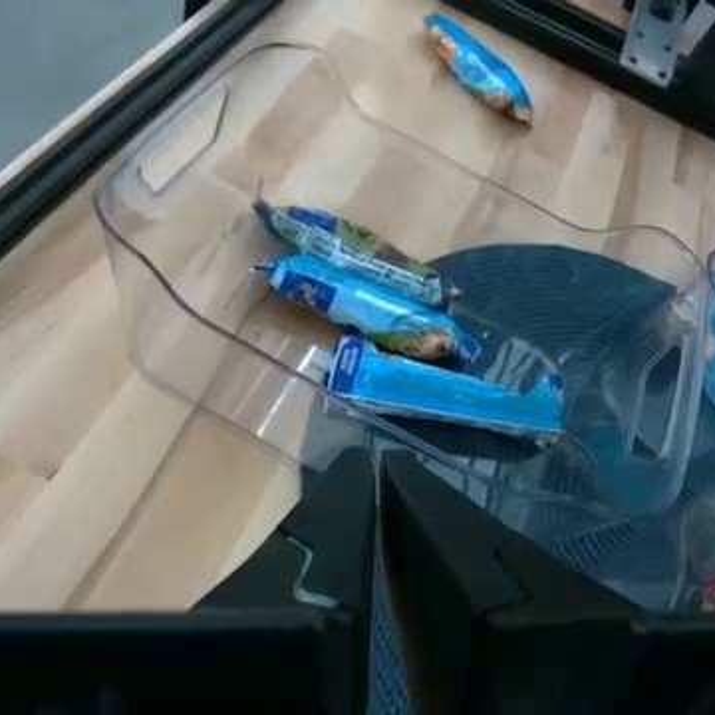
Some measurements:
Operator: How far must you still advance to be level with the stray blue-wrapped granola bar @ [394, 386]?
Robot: Approx. 209 mm.
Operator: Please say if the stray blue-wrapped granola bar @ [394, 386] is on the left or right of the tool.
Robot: Hmm, right.
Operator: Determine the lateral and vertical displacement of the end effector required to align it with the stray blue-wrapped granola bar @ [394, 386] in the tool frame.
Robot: Shift 28 mm right and 68 mm down.
